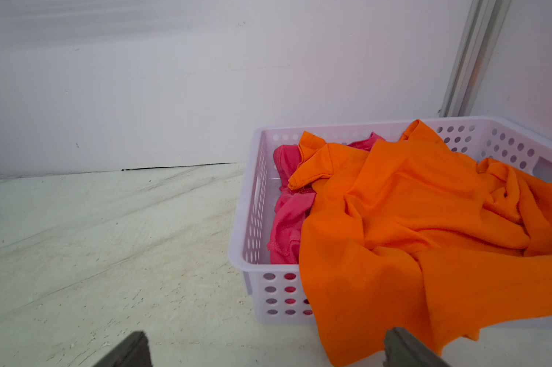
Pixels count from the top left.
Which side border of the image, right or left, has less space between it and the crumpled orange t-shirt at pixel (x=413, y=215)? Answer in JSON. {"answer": "right"}
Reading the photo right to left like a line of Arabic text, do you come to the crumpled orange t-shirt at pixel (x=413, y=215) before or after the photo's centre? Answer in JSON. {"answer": "before"}
